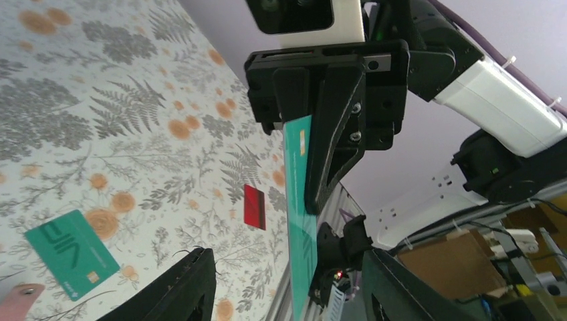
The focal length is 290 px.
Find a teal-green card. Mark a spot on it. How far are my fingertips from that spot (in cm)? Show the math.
Where the fingertips would meet: pixel (290, 264), depth ≈ 9.5 cm
Teal-green card: pixel (71, 250), depth ≈ 30.7 cm
Forward = object depth - fingertip depth = 30.7 - 9.5 = 21.2 cm
Right of the fingertips ≈ -23.0 cm
Down from the fingertips ≈ 6.3 cm
Total distance = sqrt(forward^2 + right^2 + down^2) = sqrt(21.2^2 + (-23.0)^2 + 6.3^2) = 31.9 cm
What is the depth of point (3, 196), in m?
0.287
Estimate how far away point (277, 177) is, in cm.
66.2
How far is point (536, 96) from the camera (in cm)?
29.5
